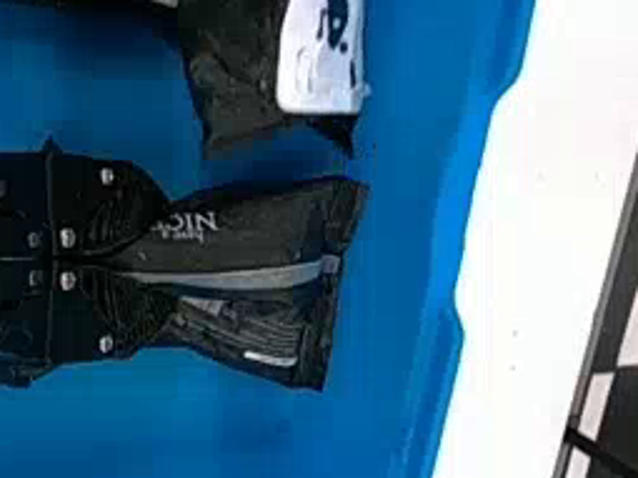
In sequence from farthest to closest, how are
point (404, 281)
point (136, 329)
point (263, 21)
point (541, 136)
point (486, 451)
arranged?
point (486, 451)
point (541, 136)
point (404, 281)
point (136, 329)
point (263, 21)

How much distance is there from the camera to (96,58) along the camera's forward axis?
0.633 feet

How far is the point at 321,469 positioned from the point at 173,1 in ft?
0.624

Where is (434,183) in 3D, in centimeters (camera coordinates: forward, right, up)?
(19.2, 4.1, 2.0)

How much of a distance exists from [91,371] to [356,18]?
169 mm

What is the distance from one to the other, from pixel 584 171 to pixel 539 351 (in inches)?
4.45

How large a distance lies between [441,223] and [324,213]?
45mm

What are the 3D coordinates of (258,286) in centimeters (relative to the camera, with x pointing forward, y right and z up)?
(19.8, -2.2, -1.7)

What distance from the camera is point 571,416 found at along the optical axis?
5.221ft

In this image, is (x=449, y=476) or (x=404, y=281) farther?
(x=449, y=476)

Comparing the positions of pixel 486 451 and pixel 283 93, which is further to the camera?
pixel 486 451

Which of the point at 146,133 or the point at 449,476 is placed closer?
the point at 146,133

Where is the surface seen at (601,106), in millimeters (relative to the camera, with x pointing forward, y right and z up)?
(306, 163, 77)

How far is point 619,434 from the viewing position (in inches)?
67.92

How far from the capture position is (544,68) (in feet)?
0.924

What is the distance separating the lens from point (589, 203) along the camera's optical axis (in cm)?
31.9

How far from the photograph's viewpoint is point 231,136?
160mm

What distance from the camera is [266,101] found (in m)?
0.160

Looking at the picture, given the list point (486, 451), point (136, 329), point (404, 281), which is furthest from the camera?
point (486, 451)

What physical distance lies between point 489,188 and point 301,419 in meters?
0.151

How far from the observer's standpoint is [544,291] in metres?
0.319

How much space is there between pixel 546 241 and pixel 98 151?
0.241 meters

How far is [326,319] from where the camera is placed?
221 mm
